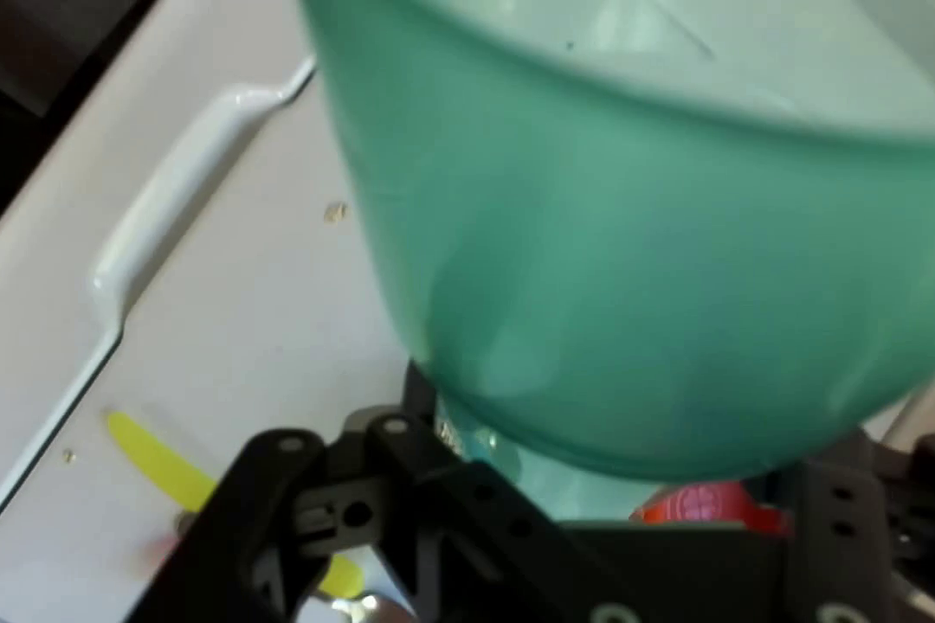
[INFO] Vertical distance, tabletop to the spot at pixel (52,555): 0.0 centimetres
